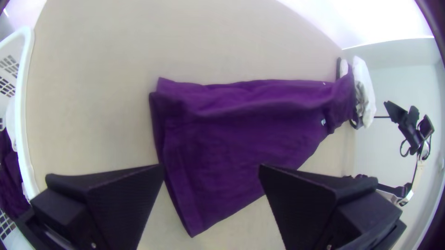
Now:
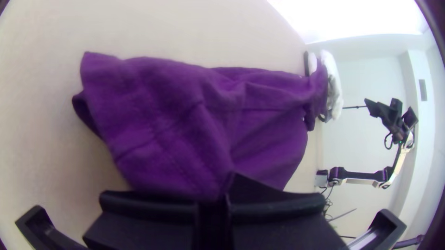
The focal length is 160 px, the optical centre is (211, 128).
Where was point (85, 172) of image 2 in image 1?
[153, 135]
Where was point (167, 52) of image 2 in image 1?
[203, 71]
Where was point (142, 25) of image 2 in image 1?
[187, 54]
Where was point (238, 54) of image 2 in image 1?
[257, 68]
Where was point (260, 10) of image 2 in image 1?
[285, 24]
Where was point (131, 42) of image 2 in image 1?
[182, 66]
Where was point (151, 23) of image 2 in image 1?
[193, 52]
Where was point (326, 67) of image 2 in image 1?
[354, 74]
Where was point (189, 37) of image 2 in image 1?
[219, 60]
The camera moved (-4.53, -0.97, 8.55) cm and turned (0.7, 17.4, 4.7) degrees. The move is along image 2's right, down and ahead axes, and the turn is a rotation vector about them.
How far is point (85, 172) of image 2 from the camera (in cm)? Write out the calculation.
Same point in image 1: (153, 135)
Lens distortion: too large to triangulate
Depth ≈ 7.8 cm
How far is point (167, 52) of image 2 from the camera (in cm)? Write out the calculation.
Same point in image 1: (203, 71)
Lens distortion: too large to triangulate
Depth ≈ 12.5 cm
